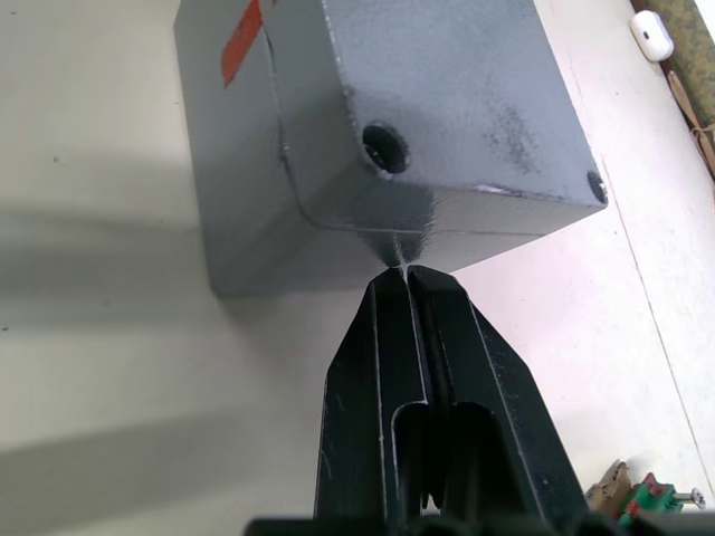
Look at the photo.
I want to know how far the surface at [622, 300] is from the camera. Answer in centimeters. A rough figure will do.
approx. 21 centimeters
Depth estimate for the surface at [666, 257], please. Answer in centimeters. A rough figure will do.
approx. 27 centimeters
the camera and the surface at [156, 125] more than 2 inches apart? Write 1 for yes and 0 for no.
1
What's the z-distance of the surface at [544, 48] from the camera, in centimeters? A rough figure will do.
approx. 11 centimeters
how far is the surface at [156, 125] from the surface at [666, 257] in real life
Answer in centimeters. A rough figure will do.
approx. 29 centimeters
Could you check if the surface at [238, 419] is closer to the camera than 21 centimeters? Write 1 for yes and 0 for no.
1
